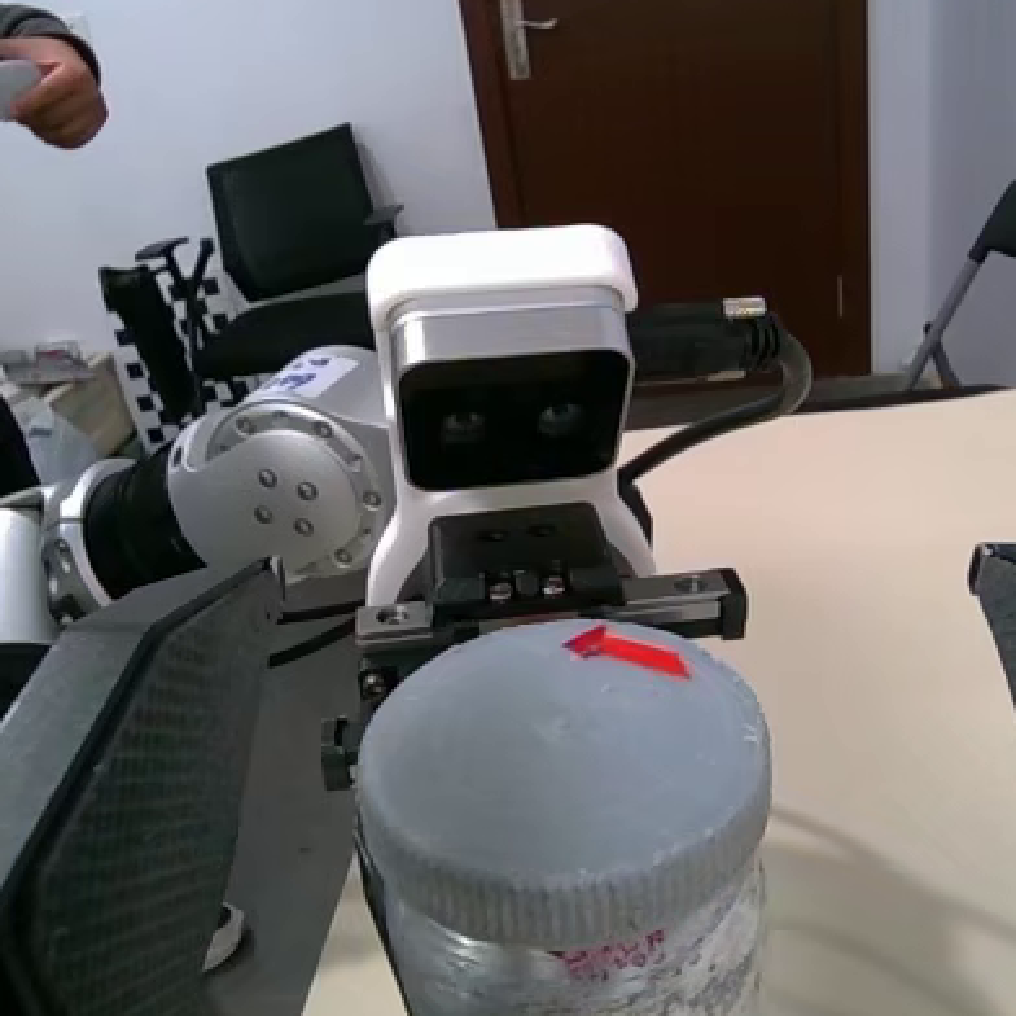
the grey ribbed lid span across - 5 cm
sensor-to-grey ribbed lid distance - 12 cm
